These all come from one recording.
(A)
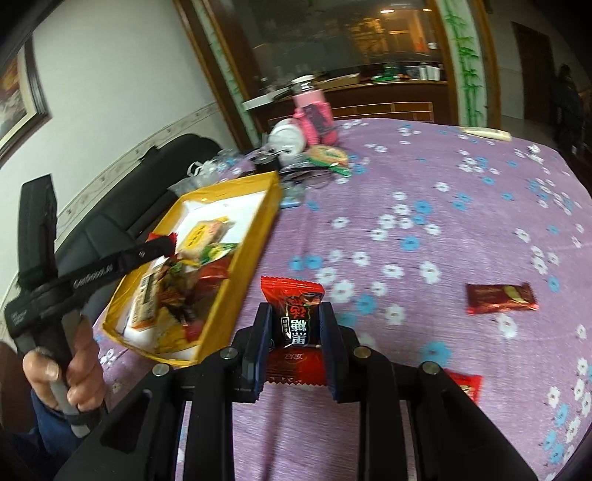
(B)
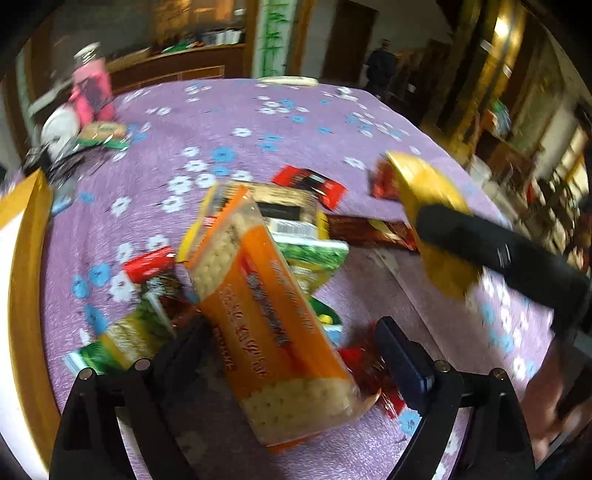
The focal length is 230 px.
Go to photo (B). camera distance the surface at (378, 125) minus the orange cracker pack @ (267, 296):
10.0 inches
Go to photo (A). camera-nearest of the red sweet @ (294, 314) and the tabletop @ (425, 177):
The red sweet
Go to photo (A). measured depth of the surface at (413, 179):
12.6 inches
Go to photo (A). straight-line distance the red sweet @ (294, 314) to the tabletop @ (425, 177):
13.1 inches
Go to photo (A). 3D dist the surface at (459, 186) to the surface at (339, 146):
12.0 inches
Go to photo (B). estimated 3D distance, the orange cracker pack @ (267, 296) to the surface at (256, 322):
0.5 inches
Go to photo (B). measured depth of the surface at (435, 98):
54.3 inches
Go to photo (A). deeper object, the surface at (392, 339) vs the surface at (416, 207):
The surface at (416, 207)
